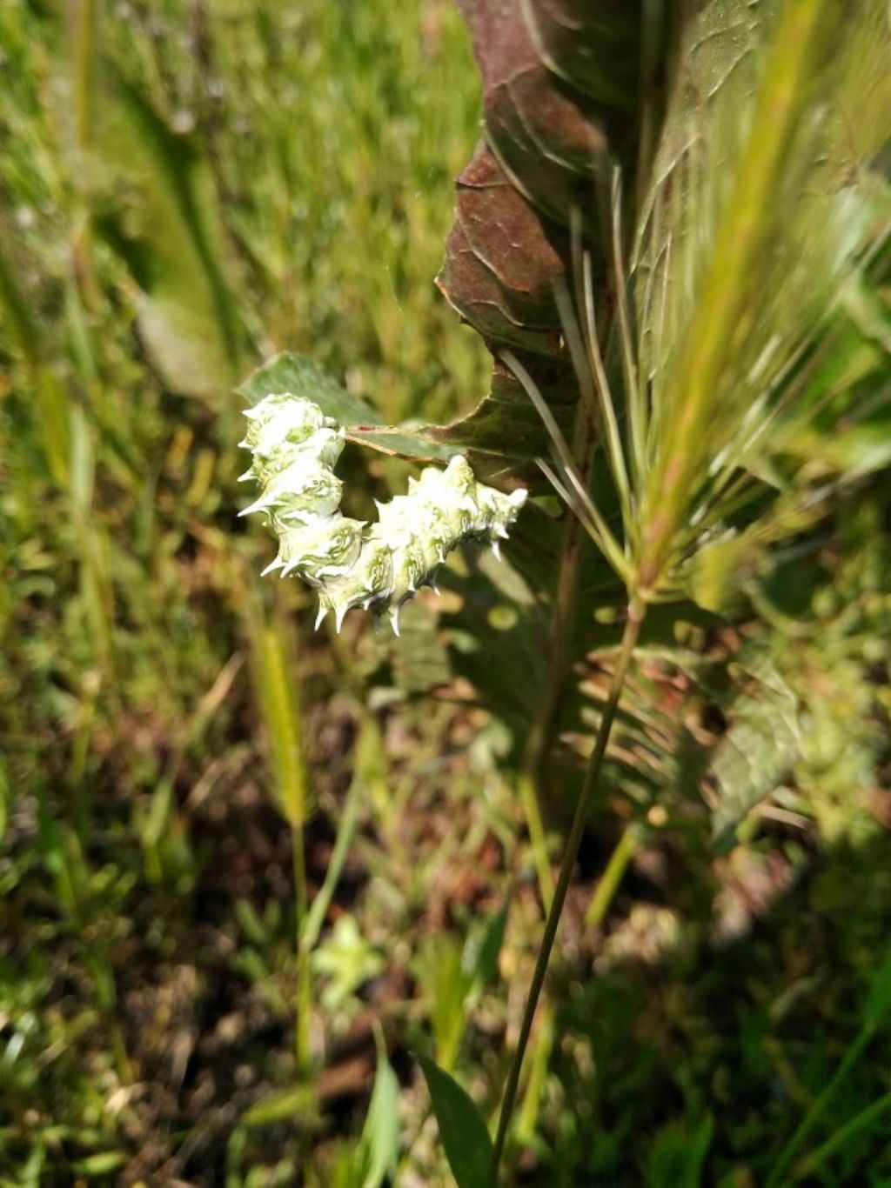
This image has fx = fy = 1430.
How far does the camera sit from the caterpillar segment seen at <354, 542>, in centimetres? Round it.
16 cm.

